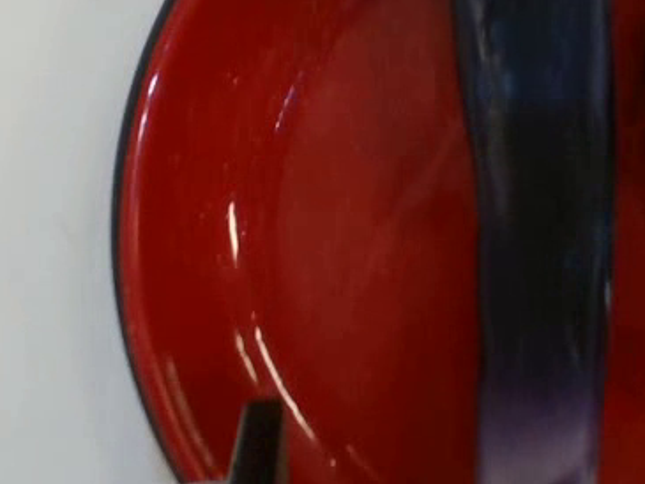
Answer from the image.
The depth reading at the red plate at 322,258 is 29.9 centimetres.
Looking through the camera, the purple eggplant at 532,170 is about 25.0 centimetres away.
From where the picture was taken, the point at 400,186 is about 29.5 centimetres away.
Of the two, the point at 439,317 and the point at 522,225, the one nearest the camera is the point at 522,225.
